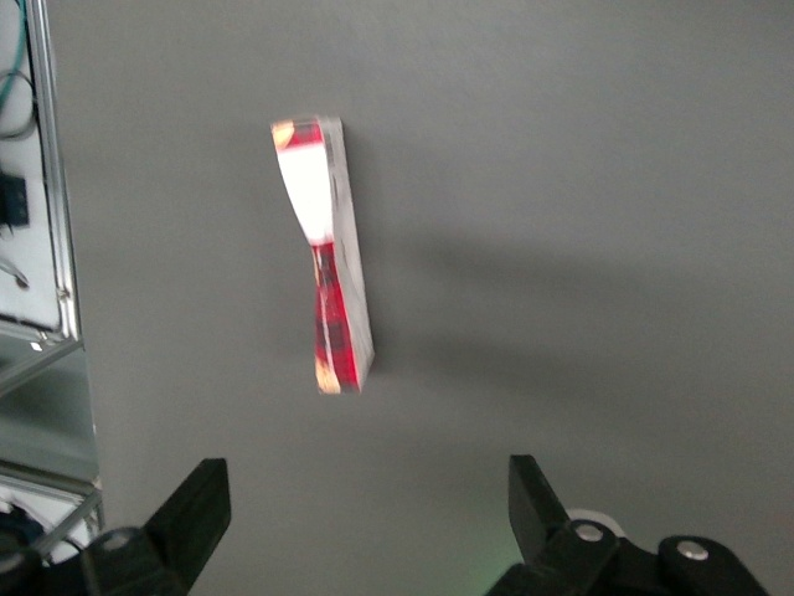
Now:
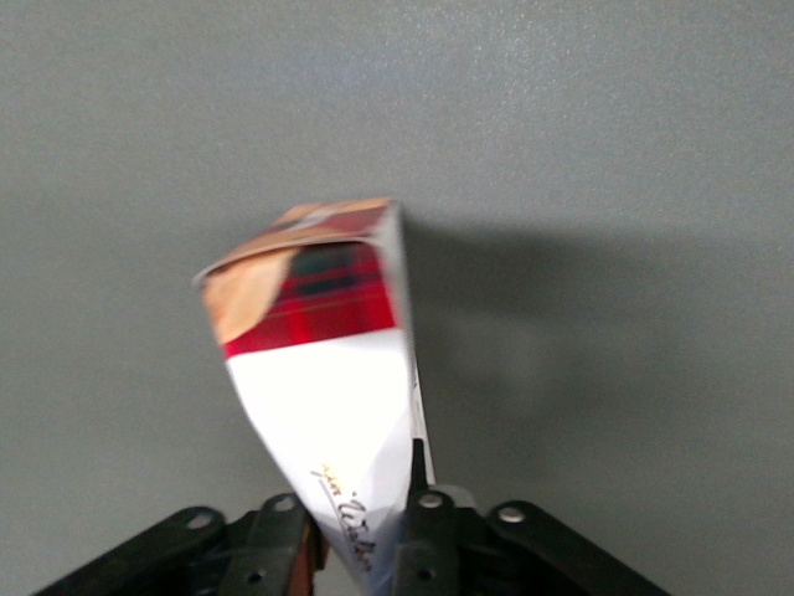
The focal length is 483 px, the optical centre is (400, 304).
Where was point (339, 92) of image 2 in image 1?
[311, 70]
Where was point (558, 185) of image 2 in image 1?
[394, 115]
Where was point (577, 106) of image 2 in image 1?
[401, 84]
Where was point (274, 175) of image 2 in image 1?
[284, 102]
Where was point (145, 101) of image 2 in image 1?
[232, 66]
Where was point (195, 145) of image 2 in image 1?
[251, 86]
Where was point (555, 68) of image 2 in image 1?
[392, 69]
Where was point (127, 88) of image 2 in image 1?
[225, 60]
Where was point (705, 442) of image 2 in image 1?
[452, 229]
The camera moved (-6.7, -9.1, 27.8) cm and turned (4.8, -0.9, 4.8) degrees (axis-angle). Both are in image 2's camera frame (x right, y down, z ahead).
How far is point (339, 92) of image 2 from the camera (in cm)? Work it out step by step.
Same point in image 1: (311, 70)
Lens distortion: small
Corrected for the turn = (311, 70) rotated by (-4.8, 0.9, -4.8) degrees = (305, 126)
Disparity in x = 305 - 339 = -34 px
Pixels from centre = 305 - 400 = -95 px
Depth = (focal length * move right - pixels from centre * move ahead) / disparity = (483 * (-6.7) - (-95) * 27.8) / (-34) = (-3236.1 - (-2641)) / (-34) = -595.1 / (-34) = 17.5 cm
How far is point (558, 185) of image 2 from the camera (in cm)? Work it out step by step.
Same point in image 1: (394, 115)
Lens distortion: small
Corrected for the turn = (394, 115) rotated by (-4.8, 0.9, -4.8) degrees = (388, 161)
Disparity in x = 388 - 558 = -170 px
Pixels from centre = 388 - 400 = -12 px
Depth = (focal length * move right - pixels from centre * move ahead) / disparity = (483 * (-6.7) - (-12) * 27.8) / (-170) = (-3236.1 - (-333.6)) / (-170) = -2902.5 / (-170) = 17.1 cm
